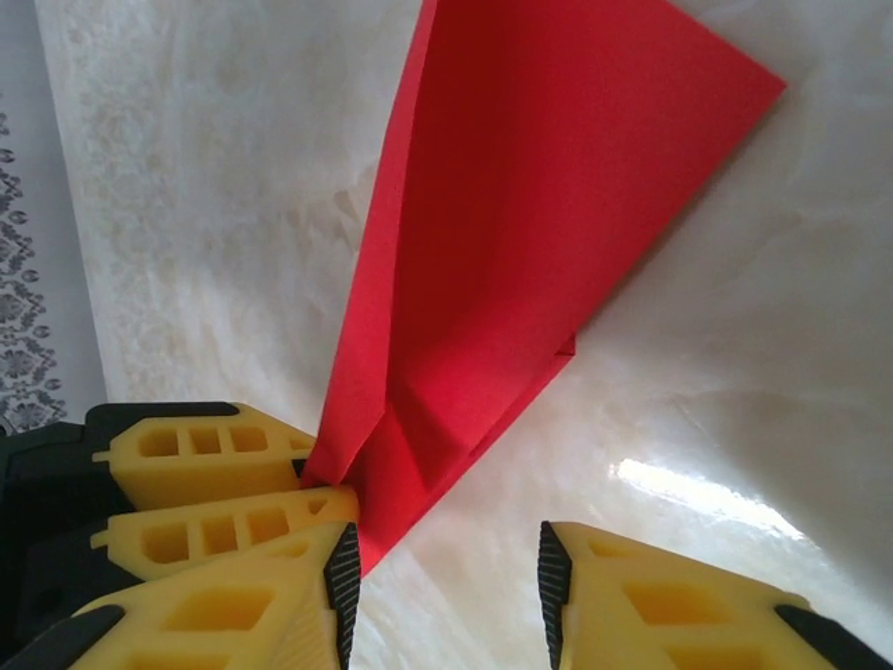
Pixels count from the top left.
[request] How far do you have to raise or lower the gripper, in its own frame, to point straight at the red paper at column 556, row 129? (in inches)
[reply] up: 2.5
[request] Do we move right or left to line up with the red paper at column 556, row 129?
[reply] right
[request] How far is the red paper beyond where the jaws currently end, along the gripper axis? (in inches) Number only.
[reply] 1.9
